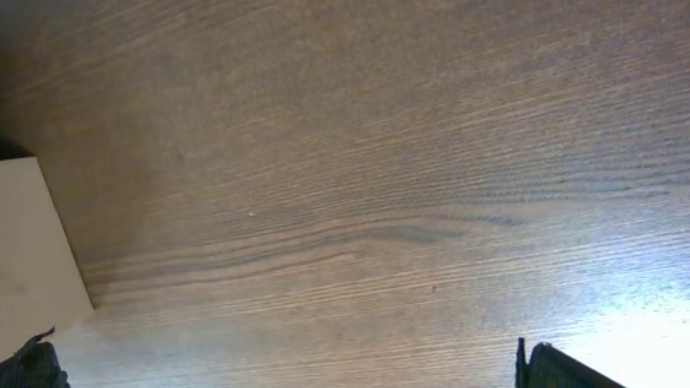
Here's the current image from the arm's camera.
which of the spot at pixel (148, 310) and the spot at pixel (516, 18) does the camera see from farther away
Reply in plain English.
My answer is the spot at pixel (148, 310).

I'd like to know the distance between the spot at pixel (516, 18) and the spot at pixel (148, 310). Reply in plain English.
That's roughly 32.4 cm.

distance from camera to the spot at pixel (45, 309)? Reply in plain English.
That's 31.5 cm.

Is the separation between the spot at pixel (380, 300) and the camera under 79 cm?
yes

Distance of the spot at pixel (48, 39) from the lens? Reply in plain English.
The camera is 32.6 cm from the spot at pixel (48, 39).

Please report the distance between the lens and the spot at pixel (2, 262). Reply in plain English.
29.2 cm from the camera.

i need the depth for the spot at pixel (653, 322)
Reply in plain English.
Looks like 29.4 cm.

